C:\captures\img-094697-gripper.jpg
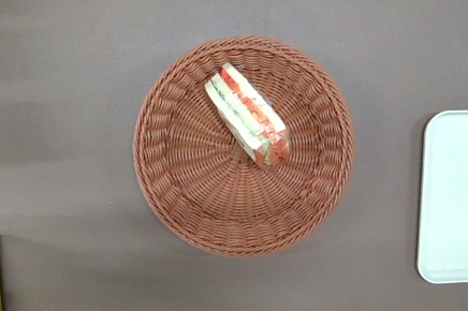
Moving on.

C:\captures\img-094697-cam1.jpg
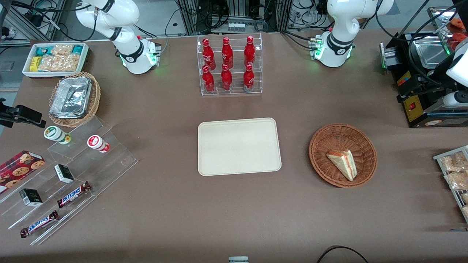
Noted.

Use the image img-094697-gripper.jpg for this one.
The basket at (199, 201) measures 29 centimeters across.
